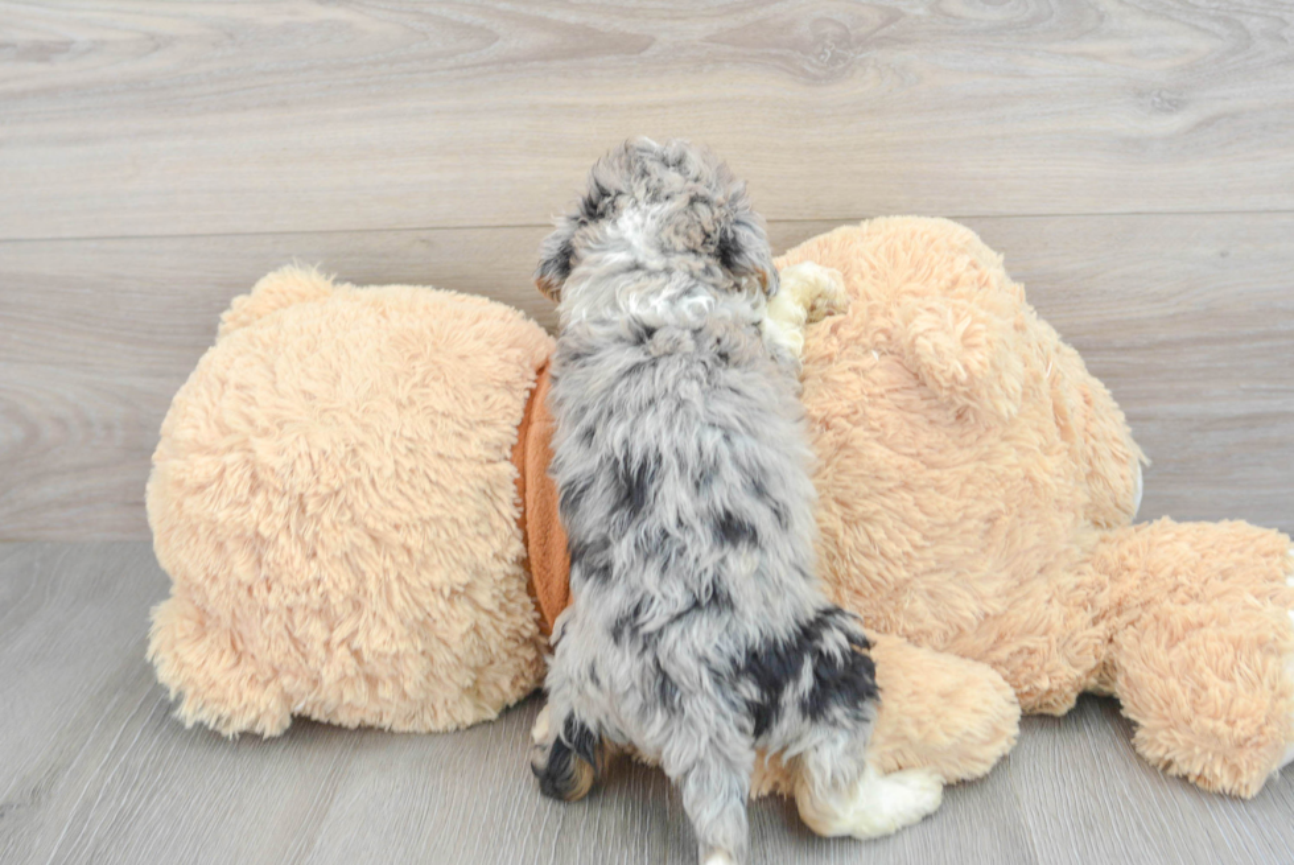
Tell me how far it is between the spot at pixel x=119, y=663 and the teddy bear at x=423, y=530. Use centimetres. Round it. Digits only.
29
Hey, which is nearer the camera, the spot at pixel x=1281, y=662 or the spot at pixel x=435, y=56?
spot at pixel x=1281, y=662
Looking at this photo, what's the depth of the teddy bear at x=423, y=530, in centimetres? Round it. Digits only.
78
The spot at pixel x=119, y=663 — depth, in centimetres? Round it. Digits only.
92
